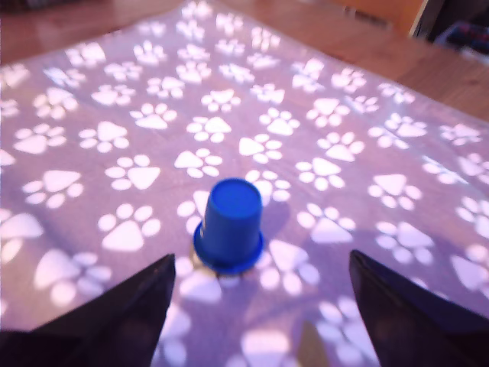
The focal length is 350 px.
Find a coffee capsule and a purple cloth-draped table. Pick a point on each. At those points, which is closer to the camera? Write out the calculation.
Coffee capsule: at (228, 228), depth ~ 15.3 cm
Purple cloth-draped table: at (92, 107), depth ~ 26.6 cm
Comparison: 15.3 < 26.6
Closer: coffee capsule
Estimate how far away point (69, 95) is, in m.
0.27
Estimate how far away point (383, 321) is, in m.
0.10
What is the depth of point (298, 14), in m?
0.48
